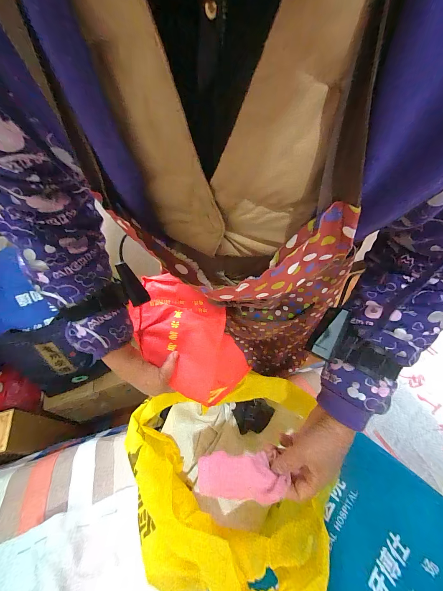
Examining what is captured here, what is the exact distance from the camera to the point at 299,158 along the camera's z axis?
122 mm

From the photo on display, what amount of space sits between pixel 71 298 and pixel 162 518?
1.036 ft

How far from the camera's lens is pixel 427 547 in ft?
0.966

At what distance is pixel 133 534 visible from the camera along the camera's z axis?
0.448 metres

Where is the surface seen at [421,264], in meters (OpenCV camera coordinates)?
(0.188, -0.029, 0.228)

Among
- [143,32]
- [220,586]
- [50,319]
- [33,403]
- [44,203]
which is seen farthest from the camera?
[33,403]

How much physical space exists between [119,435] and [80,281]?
47.0 centimetres

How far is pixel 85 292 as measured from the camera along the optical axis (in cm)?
30.6

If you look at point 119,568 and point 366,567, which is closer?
point 366,567

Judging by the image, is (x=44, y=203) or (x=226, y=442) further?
(x=226, y=442)

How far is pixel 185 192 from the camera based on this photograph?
0.161 m

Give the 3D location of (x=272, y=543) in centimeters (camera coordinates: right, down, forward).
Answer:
(6.2, 30.1, 29.5)

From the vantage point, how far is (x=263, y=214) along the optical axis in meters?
0.162

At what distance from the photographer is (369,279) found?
0.291m

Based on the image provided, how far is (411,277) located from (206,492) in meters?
0.348

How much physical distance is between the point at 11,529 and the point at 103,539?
21.8 cm

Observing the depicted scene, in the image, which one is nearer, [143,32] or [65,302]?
[143,32]

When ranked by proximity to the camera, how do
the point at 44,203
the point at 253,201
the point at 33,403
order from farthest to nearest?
the point at 33,403 → the point at 44,203 → the point at 253,201

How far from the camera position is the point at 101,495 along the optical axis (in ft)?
1.627

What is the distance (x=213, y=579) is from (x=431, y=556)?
0.853 feet

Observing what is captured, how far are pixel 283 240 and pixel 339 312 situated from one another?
169 millimetres

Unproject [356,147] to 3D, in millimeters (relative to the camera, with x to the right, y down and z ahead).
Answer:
(59, -65, 106)

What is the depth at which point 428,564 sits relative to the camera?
0.947ft
